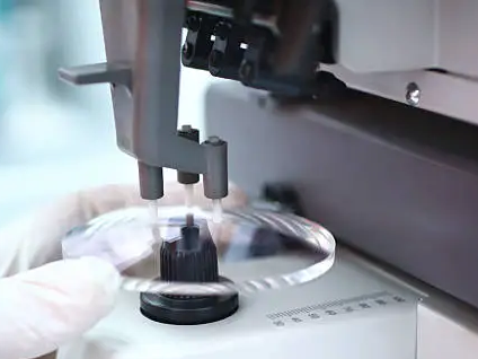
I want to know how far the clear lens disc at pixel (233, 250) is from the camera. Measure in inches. 14.4 in
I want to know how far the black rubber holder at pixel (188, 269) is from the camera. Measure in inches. 13.4 in
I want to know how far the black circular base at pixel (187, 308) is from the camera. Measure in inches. 13.3 in
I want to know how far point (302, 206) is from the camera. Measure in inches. 15.0 in
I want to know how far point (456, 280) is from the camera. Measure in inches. 12.6 in
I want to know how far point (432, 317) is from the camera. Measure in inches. 13.1 in
